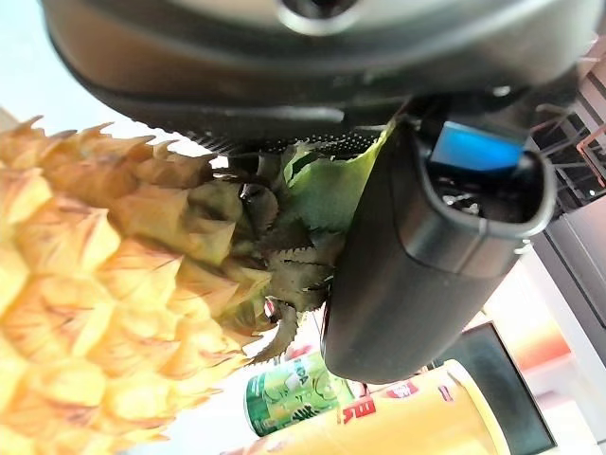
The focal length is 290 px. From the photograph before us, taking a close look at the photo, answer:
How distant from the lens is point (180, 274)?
0.069 m

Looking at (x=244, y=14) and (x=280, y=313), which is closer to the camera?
(x=244, y=14)

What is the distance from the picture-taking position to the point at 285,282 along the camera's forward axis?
8.8 centimetres

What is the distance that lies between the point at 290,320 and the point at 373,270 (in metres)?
0.042

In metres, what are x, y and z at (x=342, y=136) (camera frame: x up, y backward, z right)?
(0.025, -0.068, 0.006)

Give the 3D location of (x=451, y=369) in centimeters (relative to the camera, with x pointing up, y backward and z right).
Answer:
(-9.4, -20.8, 9.8)

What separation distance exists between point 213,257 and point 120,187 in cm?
2.9

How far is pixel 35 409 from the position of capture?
0.198 ft

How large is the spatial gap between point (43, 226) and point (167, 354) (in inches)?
1.55

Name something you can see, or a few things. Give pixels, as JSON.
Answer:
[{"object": "spiky green leaves", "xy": [284, 227]}]

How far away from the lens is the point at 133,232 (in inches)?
2.68

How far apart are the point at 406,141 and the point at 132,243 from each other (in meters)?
0.065

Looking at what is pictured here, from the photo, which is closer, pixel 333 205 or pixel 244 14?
pixel 244 14

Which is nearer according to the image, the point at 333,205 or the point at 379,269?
the point at 379,269

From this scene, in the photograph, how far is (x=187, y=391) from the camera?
75mm

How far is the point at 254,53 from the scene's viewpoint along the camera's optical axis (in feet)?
0.149

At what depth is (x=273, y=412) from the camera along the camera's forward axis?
0.268 metres

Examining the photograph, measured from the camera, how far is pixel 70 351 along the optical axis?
0.203 feet
